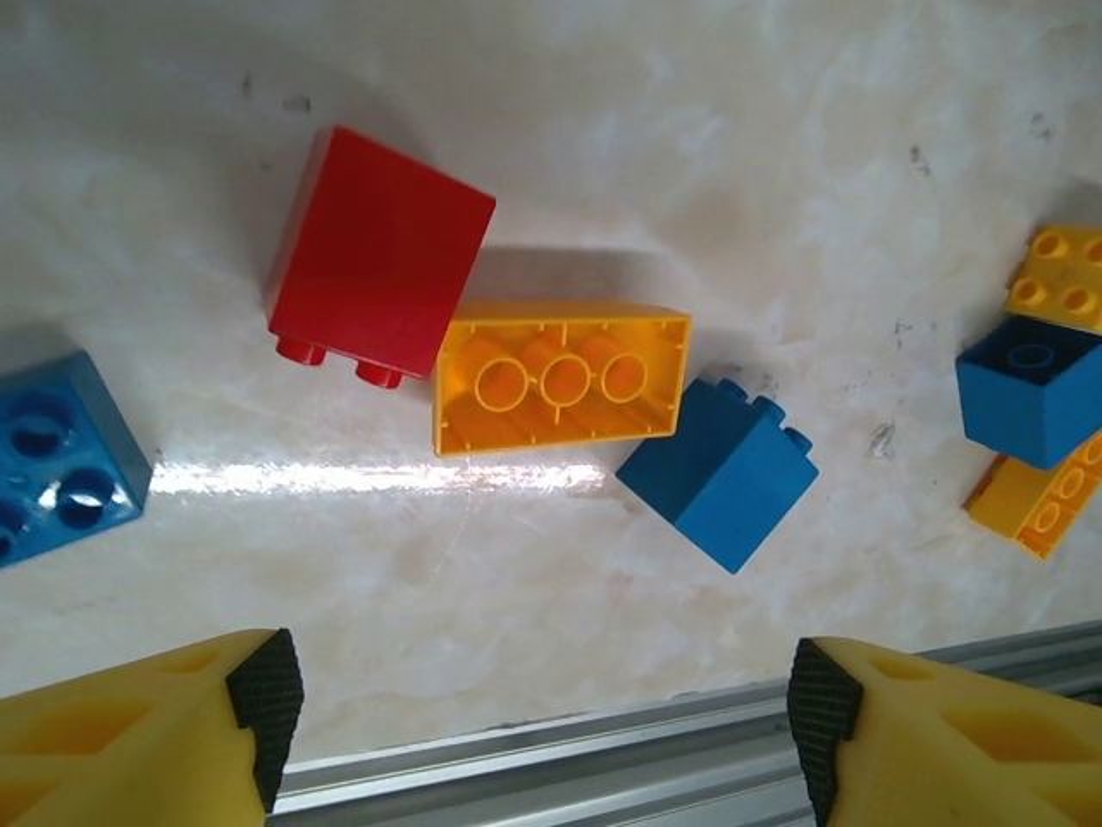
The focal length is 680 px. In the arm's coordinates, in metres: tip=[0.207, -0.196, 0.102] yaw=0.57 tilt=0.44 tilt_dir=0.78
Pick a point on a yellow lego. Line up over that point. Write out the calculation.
Yellow lego: pixel (529, 371)
Where the gripper would land: (394, 436)
Offset right in the image ≈ 0.028 m
Offset up in the image ≈ 0.020 m
Image right, in the arm's axes = (cos(yaw), sin(yaw)) = (cos(0.57), sin(0.57)) = (0.842, 0.540)
Image up, in the arm's axes = (-sin(yaw), cos(yaw)) = (-0.540, 0.842)
Move = offset right * image right + offset up * image up = 0.028 * (0.842, 0.540) + 0.020 * (-0.540, 0.842) = (0.013, 0.032) m
Target = tip + move = (0.207, -0.196) + (0.013, 0.032) = (0.220, -0.164) m
Length of the move = sqrt(0.013^2 + 0.032^2) = 0.035 m
Lined up to begin with (within 0.02 m)? 0.035 >= 0.02, so no
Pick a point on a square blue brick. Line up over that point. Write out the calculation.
Square blue brick: pixel (1030, 379)
Where the gripper would land: (394, 436)
Offset right in the image ≈ 0.205 m
Offset up in the image ≈ -0.001 m
Image right, in the arm's axes = (cos(yaw), sin(yaw)) = (cos(0.57), sin(0.57)) = (0.842, 0.540)
Image up, in the arm's axes = (-sin(yaw), cos(yaw)) = (-0.540, 0.842)
Move = offset right * image right + offset up * image up = 0.205 * (0.842, 0.540) + (-0.001) * (-0.540, 0.842) = (0.173, 0.110) m
Target = tip + move = (0.207, -0.196) + (0.173, 0.110) = (0.380, -0.086) m
Length of the move = sqrt(0.173^2 + 0.110^2) = 0.205 m
Lined up to begin with (within 0.02 m)? 0.205 >= 0.02, so no
